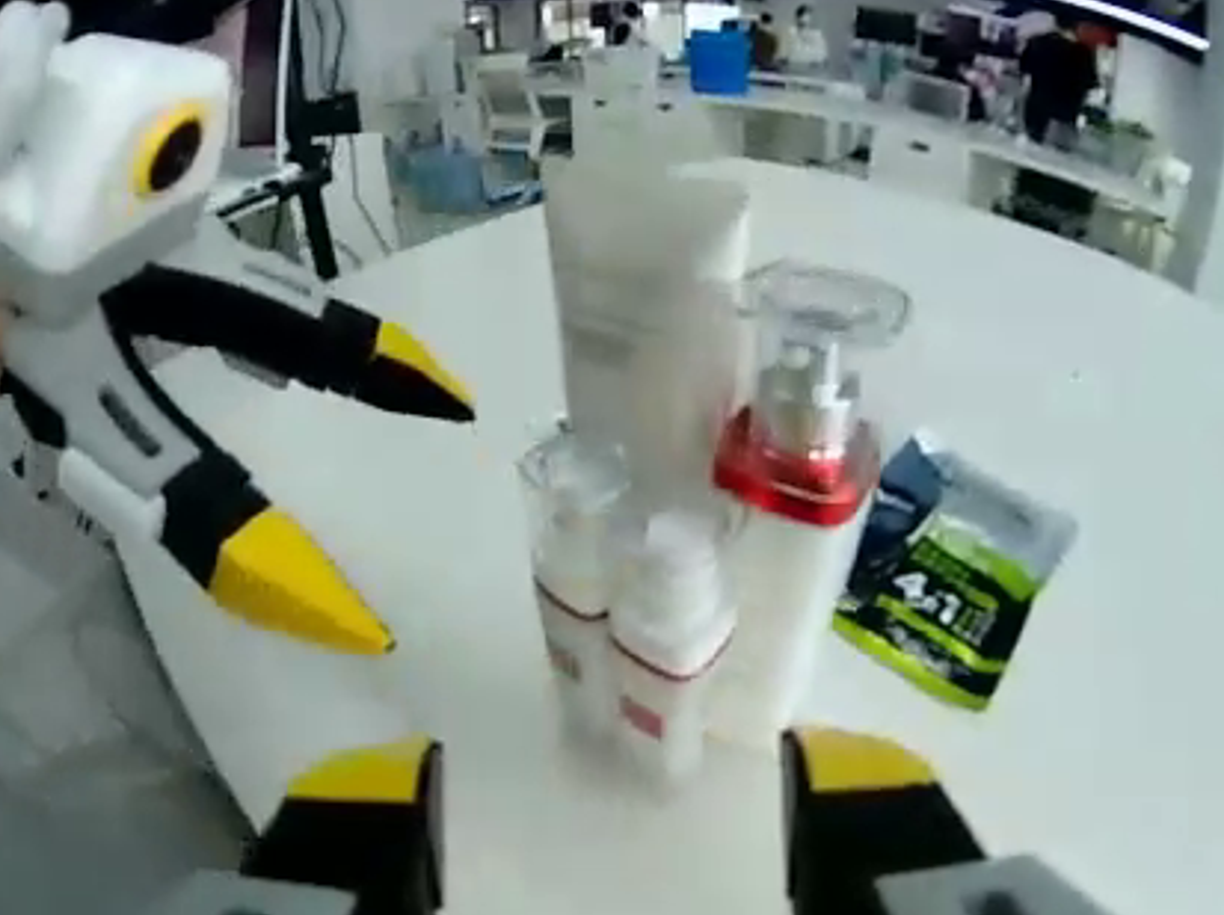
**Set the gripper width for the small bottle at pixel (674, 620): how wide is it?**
28 mm

